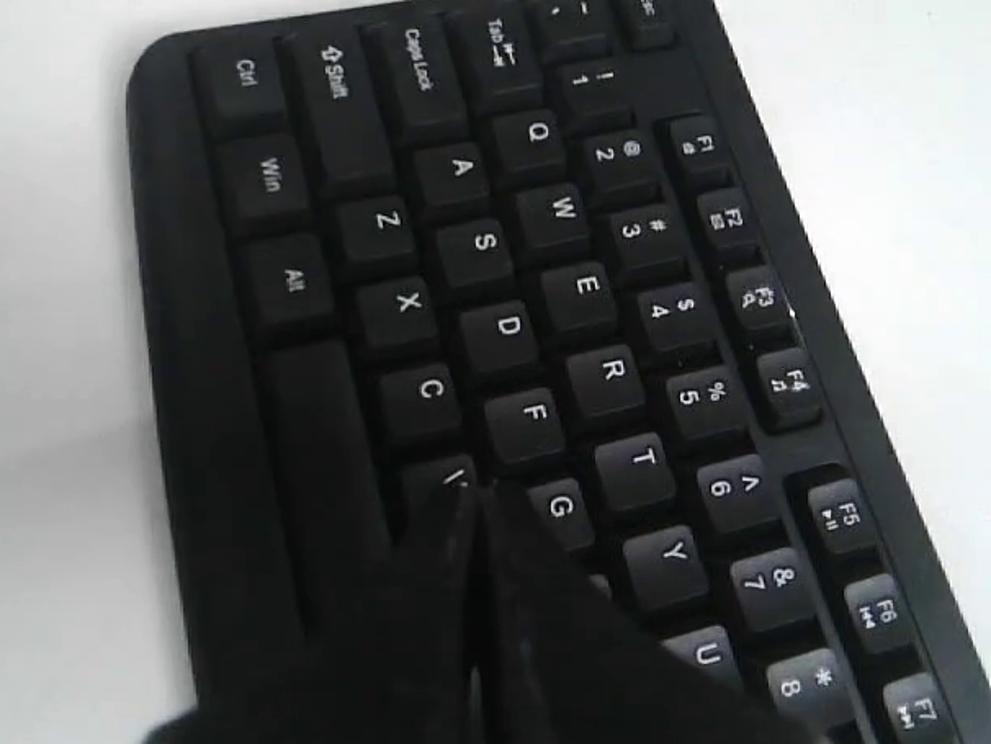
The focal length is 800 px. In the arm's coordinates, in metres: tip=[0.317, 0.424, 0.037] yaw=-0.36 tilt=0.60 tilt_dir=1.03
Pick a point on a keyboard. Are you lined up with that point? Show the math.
Keyboard: at (465, 239)
Spot straight below the gripper: (448, 577)
Error right in the image ≈ 0.003 m
Error up in the image ≈ 0.069 m
Image right, in the arm's axes = (cos(yaw), sin(yaw)) = (cos(-0.36), sin(-0.36)) = (0.936, -0.352)
Image up, in the arm's axes = (-sin(yaw), cos(yaw)) = (0.352, 0.936)
Move = error right * image right + error up * image up = 0.003 * (0.936, -0.352) + 0.069 * (0.352, 0.936) = (0.027, 0.064) m
Goal = tip + move = (0.317, 0.424) + (0.027, 0.064) = (0.344, 0.488) m
Length of the move = sqrt(0.027^2 + 0.064^2) = 0.069 m
Lined up (within 0.02 m)? 0.069 >= 0.02, so no
